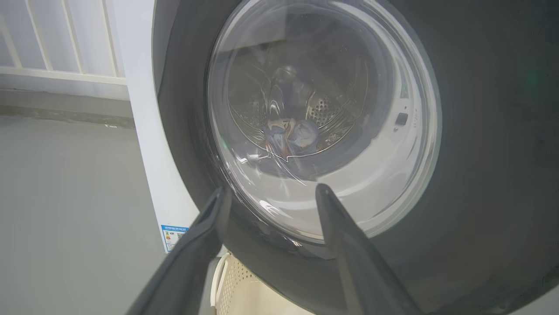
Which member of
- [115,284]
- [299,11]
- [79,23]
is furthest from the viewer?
[79,23]

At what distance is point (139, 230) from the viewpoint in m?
0.65

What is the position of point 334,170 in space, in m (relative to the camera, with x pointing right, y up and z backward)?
(0.114, -0.037, -0.447)

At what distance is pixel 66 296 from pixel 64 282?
4.3 cm

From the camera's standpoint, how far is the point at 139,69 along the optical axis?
33.1cm

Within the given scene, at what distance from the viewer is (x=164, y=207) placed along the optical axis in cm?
48.9

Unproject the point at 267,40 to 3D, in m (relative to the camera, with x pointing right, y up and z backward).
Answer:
(-0.020, 0.181, -0.344)

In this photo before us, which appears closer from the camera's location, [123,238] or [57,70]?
[123,238]

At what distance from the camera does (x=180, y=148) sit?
0.36m

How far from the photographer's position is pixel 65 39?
923 millimetres

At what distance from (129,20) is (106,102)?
113.3 cm

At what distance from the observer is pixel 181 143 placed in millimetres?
359

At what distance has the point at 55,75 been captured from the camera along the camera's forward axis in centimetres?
100.8

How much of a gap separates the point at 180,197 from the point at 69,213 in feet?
1.64

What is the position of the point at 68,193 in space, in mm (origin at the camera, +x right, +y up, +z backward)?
(-750, -142, -727)

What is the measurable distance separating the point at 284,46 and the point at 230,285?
51.7cm

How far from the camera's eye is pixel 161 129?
1.275ft

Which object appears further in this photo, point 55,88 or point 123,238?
point 55,88

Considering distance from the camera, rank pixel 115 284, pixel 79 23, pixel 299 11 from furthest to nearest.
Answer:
pixel 79 23 > pixel 115 284 > pixel 299 11

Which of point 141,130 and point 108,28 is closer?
point 141,130

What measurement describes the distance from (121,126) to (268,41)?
3.818 feet

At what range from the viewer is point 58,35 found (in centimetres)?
91.0

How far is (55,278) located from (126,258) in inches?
6.25
